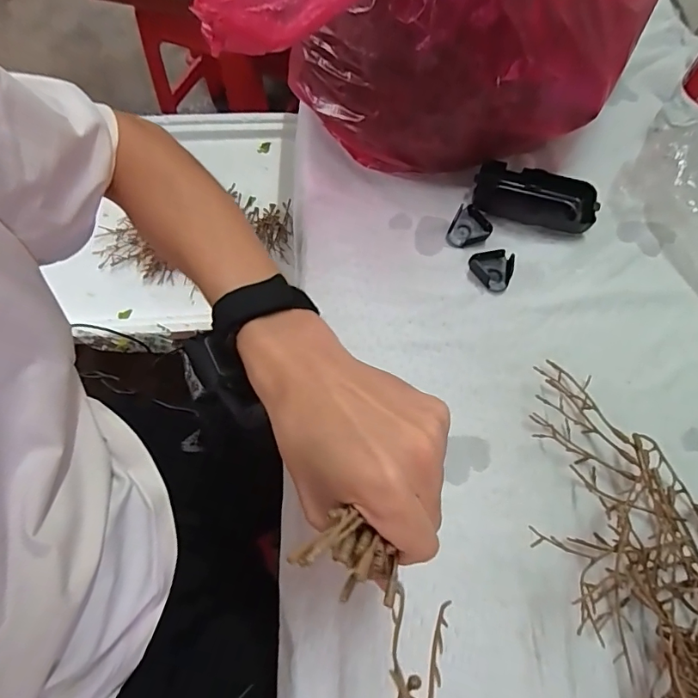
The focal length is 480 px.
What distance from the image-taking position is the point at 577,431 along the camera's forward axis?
1.222 ft

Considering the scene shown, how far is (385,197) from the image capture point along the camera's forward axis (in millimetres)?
466

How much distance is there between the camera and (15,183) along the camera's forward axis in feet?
0.930

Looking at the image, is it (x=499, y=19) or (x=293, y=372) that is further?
(x=499, y=19)

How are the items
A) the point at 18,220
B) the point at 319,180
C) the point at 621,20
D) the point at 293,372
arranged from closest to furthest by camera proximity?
the point at 293,372, the point at 18,220, the point at 621,20, the point at 319,180

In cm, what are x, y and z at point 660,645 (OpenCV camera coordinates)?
(20.7, 19.7, 31.9)

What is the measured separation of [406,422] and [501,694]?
0.207m

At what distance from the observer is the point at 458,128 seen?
0.408 m

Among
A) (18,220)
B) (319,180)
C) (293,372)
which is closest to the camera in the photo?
(293,372)

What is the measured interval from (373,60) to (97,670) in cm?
53.3

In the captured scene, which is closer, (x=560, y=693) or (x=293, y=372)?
(x=293, y=372)

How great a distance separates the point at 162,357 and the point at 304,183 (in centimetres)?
49.3

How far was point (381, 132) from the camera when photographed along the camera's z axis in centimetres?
42.0

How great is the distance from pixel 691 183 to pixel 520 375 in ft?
0.789

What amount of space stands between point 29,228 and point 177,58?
1.807 m

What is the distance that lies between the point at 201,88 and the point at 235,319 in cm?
167.5

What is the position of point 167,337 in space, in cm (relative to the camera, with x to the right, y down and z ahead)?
(-31.0, -2.0, 82.2)

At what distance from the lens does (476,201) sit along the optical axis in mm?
446

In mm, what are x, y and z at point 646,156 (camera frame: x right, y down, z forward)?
(288, -186, 456)

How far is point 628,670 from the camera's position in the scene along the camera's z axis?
31.2cm

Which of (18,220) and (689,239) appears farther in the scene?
(689,239)

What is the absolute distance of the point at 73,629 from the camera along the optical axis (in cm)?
36.7

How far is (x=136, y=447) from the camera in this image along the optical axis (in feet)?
1.516
